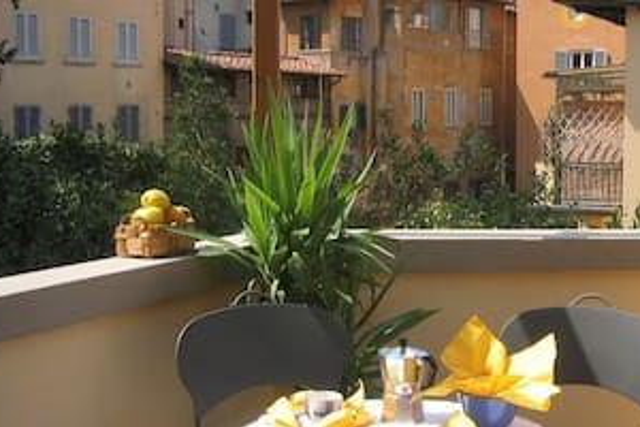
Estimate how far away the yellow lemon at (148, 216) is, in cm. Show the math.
Opposite edges: (130, 215), (166, 215)
Physical size ≈ 9.6 cm
Size in the image = 166 − 130 = 36 px
Focal length ≈ 1300 px
Depth = focal length × physical size / size in the image = 1300 × 9.6 / 36 = 346.7 cm
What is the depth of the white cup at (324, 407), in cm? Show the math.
Opposite edges: (304, 401), (343, 401)
Physical size ≈ 6.7 cm
Size in the image = 343 − 304 = 39 px
Depth = focal length × physical size / size in the image = 1300 × 6.7 / 39 = 223.3 cm
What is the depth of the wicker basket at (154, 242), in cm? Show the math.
Opposite edges: (114, 240), (194, 240)
Physical size ≈ 21.6 cm
Size in the image = 194 − 114 = 80 px
Depth = focal length × physical size / size in the image = 1300 × 21.6 / 80 = 351.0 cm
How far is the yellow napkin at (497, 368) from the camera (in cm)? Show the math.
Opposite edges: (423, 396), (554, 337)
Physical size ≈ 26.5 cm
Size in the image = √((554 − 423)² + (396 − 337)²) = 144 px
Depth = focal length × physical size / size in the image = 1300 × 26.5 / 144 = 239.2 cm
